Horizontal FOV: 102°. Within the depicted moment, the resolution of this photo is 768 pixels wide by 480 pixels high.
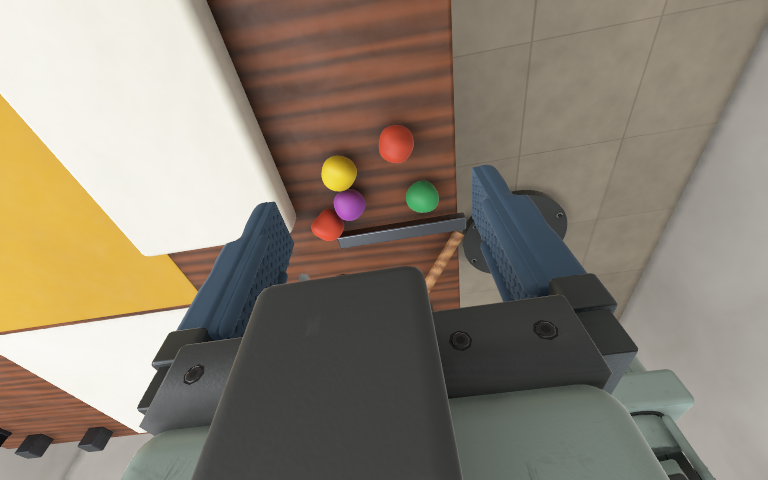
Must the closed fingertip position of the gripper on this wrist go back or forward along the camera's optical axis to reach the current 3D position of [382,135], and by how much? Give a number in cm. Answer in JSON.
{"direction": "forward", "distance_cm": 25.9}

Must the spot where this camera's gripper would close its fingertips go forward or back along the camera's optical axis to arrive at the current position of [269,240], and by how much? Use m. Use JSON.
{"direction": "back", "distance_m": 0.018}

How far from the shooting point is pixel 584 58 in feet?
3.448

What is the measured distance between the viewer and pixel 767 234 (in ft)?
3.602

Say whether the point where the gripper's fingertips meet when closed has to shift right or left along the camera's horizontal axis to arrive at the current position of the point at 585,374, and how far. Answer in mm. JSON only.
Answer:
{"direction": "right", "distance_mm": 41}

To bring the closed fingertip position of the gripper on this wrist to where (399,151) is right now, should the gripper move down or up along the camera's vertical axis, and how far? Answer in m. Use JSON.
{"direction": "up", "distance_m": 0.099}

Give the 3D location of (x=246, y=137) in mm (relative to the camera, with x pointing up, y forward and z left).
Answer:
(126, 386, 169)

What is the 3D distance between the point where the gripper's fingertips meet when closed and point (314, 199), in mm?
367

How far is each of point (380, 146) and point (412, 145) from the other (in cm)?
4.3

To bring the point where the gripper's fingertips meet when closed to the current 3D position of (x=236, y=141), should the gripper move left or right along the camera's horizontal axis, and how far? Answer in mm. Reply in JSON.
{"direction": "left", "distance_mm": 177}

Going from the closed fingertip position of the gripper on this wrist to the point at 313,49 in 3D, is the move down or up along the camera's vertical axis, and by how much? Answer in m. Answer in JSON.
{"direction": "up", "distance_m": 0.211}

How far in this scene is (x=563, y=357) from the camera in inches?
2.39

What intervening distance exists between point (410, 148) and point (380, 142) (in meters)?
0.042

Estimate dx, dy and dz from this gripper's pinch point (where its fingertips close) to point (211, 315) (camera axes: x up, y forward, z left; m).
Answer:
(-0.040, -0.059, 0.050)

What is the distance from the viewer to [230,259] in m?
0.120

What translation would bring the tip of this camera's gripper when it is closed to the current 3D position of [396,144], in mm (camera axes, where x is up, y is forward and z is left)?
(108, 248, -20)

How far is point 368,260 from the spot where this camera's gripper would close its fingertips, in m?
0.439

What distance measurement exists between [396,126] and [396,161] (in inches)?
1.81

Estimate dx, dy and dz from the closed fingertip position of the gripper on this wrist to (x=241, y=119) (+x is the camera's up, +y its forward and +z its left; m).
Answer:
(0.128, 0.217, 0.167)

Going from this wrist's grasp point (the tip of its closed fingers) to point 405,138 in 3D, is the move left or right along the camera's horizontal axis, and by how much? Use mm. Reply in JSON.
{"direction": "right", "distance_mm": 32}
